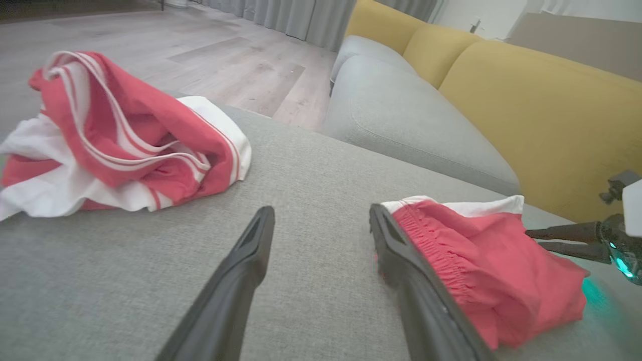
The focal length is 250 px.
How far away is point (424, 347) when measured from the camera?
0.059 m

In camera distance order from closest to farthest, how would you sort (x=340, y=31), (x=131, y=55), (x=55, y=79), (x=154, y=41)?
(x=55, y=79) → (x=131, y=55) → (x=154, y=41) → (x=340, y=31)

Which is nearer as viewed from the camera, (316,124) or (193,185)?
(193,185)

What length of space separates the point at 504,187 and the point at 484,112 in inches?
20.04

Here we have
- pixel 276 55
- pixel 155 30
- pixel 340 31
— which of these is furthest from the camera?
pixel 340 31

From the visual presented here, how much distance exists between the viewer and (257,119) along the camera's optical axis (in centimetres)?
39.9

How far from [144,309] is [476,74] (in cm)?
149.3

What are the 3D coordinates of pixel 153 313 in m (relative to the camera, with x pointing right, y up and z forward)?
(-0.106, -0.078, 0.152)

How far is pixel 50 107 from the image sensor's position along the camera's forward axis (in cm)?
18.0

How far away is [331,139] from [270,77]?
1.519 meters

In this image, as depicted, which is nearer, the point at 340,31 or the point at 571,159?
the point at 571,159

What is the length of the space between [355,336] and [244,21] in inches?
152.07

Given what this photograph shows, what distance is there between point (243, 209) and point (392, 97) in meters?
0.748

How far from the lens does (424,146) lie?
0.636 metres

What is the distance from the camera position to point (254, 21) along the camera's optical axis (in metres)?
3.237

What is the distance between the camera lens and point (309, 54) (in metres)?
2.746

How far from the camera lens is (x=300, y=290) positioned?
0.619 ft

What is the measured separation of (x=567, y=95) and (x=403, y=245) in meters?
0.981

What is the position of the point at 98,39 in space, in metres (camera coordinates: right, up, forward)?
(-1.278, 0.876, 1.331)

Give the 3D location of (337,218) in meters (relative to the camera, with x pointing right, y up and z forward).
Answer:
(0.017, -0.029, 0.256)

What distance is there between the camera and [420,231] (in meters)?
0.202

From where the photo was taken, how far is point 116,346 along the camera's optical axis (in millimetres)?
135

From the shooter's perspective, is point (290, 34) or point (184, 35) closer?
point (184, 35)
